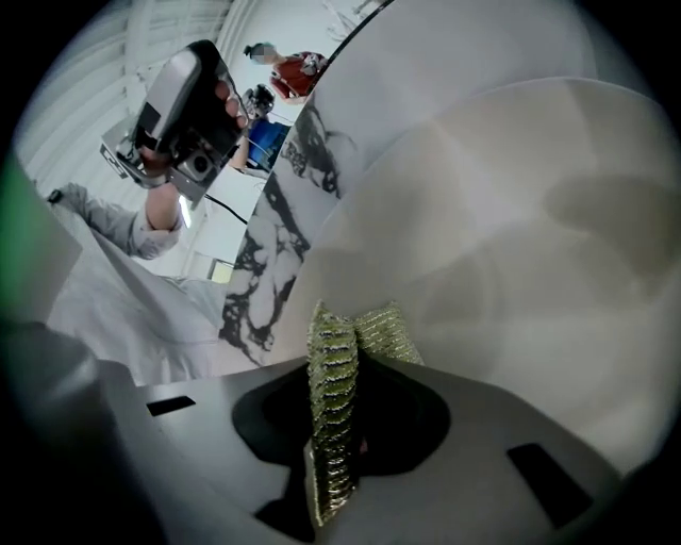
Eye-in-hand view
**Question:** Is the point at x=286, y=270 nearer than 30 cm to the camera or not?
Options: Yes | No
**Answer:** Yes

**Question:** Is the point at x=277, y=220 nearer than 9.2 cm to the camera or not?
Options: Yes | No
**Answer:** No

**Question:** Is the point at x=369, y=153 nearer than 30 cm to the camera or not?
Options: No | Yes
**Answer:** Yes

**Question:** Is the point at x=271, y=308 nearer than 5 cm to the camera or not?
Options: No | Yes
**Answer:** No

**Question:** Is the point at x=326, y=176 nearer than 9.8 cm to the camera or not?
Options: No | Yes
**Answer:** No

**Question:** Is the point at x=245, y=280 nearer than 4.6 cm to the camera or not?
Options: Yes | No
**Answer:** No

